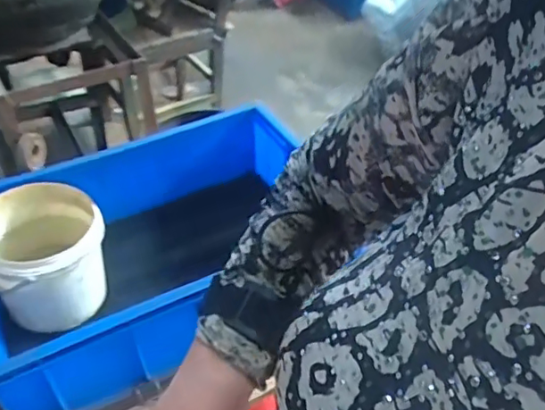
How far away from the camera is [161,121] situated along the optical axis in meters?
2.172

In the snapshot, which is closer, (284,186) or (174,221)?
(284,186)

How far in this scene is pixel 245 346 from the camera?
0.357m

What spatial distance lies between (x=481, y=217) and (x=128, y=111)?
204.4 centimetres

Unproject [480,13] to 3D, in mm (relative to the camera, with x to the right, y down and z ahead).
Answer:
(88, -81, 234)

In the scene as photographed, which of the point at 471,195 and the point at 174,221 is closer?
the point at 471,195

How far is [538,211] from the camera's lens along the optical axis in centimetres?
19.4

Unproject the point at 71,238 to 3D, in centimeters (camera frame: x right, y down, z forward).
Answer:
(-31.1, 5.3, 84.1)

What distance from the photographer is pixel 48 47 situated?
1.641 meters

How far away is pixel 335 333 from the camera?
0.240 m

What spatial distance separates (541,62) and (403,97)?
0.300ft

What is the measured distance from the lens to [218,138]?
924 millimetres

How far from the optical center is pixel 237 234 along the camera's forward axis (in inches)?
37.01

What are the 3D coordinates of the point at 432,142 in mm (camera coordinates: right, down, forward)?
(80, -31, 277)

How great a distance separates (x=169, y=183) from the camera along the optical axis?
0.969 meters

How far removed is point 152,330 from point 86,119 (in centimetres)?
188.3

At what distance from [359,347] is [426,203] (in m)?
0.069

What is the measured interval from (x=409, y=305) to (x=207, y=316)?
18.8cm

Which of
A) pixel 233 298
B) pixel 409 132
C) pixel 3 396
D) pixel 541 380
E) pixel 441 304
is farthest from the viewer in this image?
pixel 3 396

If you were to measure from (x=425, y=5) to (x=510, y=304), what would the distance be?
276.3 centimetres

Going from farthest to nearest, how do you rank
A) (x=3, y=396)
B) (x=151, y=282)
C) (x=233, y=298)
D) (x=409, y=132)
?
(x=151, y=282), (x=3, y=396), (x=233, y=298), (x=409, y=132)

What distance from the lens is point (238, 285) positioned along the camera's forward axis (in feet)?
1.253

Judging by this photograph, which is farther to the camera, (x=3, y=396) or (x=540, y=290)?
(x=3, y=396)
